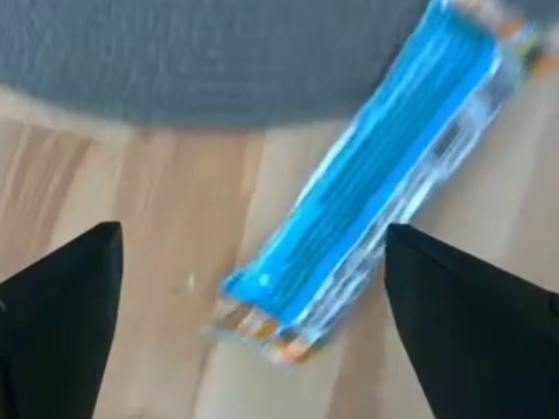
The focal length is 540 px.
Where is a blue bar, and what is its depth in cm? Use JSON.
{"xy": [376, 172], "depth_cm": 16.9}
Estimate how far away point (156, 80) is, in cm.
17.2
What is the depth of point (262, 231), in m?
0.181
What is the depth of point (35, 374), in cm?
6.6
